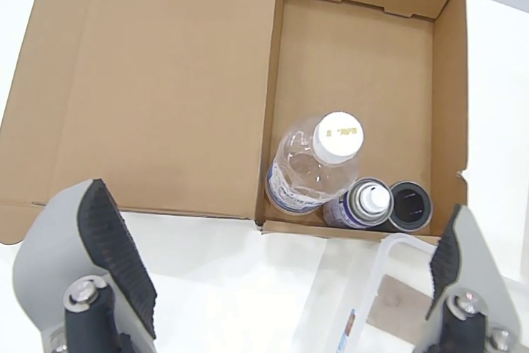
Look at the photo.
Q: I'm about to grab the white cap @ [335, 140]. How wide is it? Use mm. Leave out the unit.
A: 31
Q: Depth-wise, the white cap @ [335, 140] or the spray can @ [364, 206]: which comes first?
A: white cap
